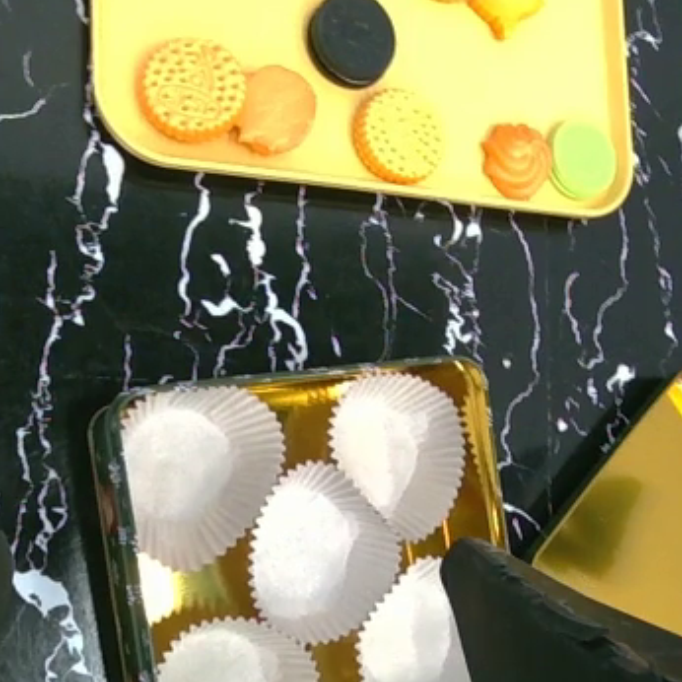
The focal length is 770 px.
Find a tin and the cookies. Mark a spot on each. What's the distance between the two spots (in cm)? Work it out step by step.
Tin: pixel (115, 568), depth ≈ 31.6 cm
Cookies: pixel (194, 89), depth ≈ 34.2 cm
Offset in the image plane ≈ 21.2 cm
Depth offset = 34.2 − 31.6 = 2.6 cm
Straight-line distance = √(offset in the image plane² + depth offset²) = √(21.2² + 2.6²) = 21.4 cm
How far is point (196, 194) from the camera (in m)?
0.359
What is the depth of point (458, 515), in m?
0.358
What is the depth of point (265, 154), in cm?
36.1
